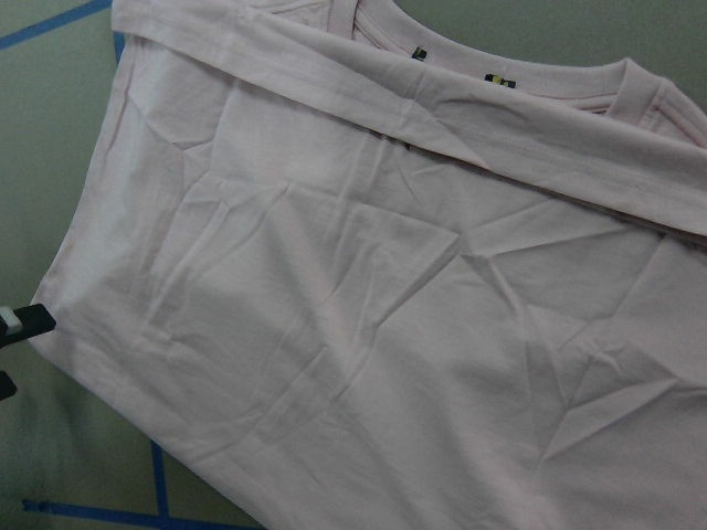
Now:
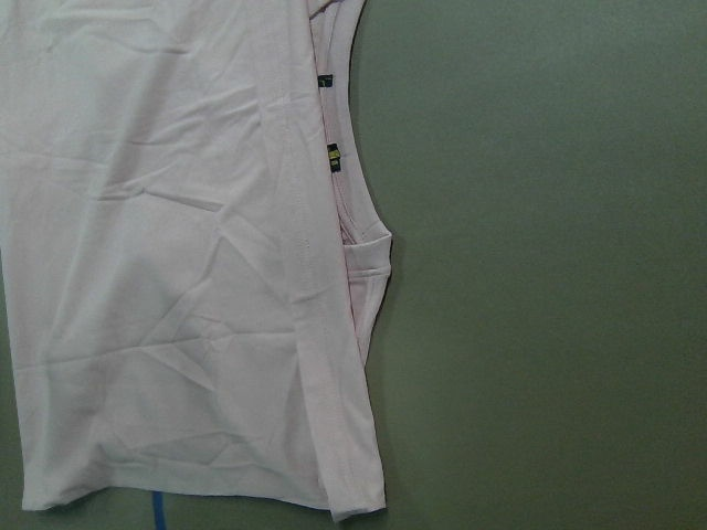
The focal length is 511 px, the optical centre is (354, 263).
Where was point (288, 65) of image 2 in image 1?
out of view
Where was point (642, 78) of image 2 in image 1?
out of view
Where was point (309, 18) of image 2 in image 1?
out of view
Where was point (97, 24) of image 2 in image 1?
out of view
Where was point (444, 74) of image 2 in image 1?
out of view
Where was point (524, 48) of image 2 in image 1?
out of view
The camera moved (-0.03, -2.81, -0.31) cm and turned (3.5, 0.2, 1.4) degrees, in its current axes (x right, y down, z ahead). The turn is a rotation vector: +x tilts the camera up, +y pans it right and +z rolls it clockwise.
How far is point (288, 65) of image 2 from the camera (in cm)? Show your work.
Same point in image 1: out of view, so can't triangulate
Depth by eye ≈ 32.7 cm
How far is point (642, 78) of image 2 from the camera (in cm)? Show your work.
Same point in image 1: out of view, so can't triangulate
Depth by eye ≈ 26.0 cm
